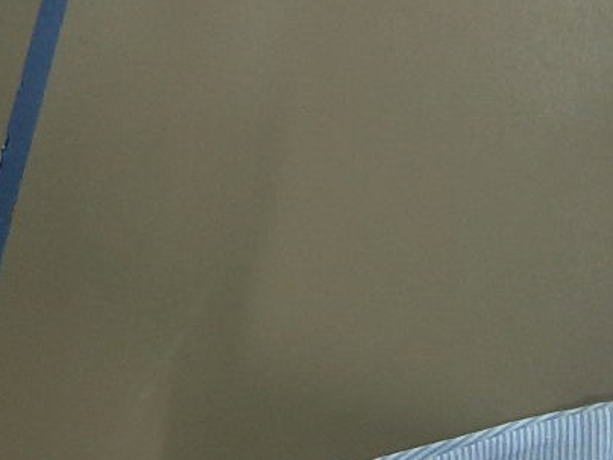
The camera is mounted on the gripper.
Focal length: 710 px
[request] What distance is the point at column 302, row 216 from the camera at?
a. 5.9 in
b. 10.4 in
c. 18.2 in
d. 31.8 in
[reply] b. 10.4 in
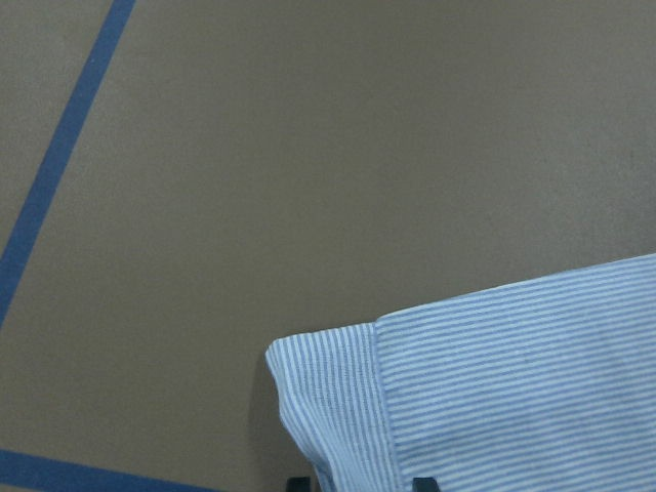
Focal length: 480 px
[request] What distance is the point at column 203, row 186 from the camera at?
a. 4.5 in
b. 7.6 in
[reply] b. 7.6 in
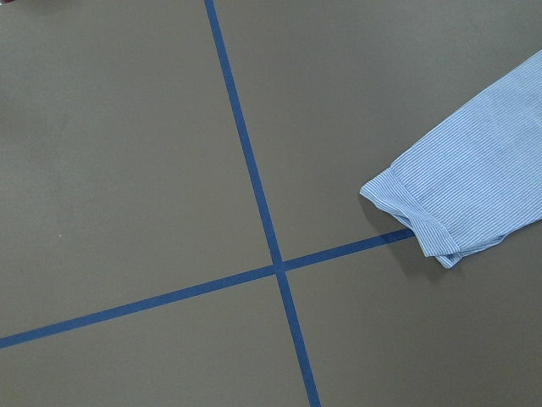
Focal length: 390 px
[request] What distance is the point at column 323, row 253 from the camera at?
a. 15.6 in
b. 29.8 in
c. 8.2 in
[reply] a. 15.6 in
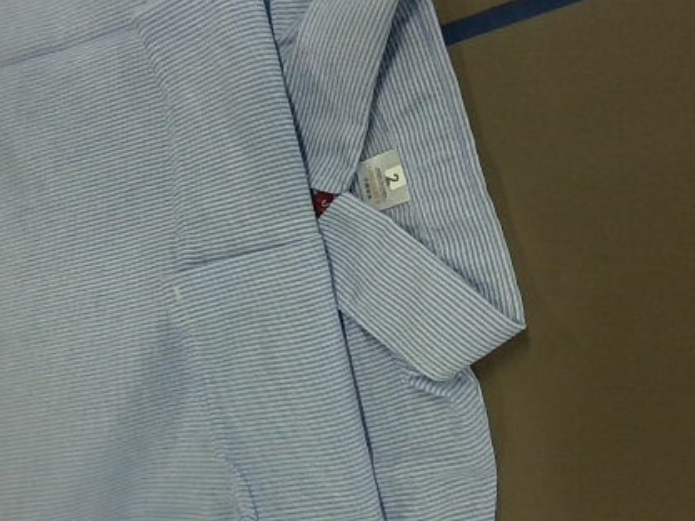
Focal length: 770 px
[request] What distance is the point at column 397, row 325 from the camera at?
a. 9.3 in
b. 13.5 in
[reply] b. 13.5 in
